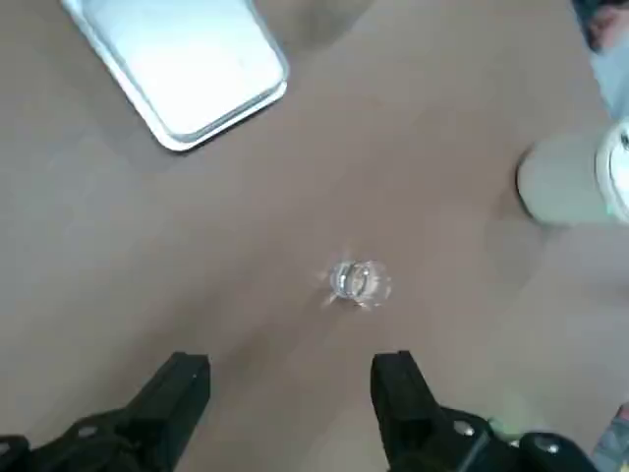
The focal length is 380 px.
[INFO] the measuring cup at (x=361, y=283) distance from point (x=43, y=137): 347 millimeters.
[INFO] larger camera distance point (x=273, y=315) or point (x=58, y=244): Point (x=273, y=315).
[INFO] camera proximity point (x=475, y=325) vs point (x=361, y=143): Point (x=361, y=143).
[INFO] camera range to the measuring cup at (x=361, y=283): 452 millimeters.
[INFO] point (x=403, y=164) depth value: 508 millimeters.
[INFO] distance from camera to point (x=43, y=137): 330 millimeters.
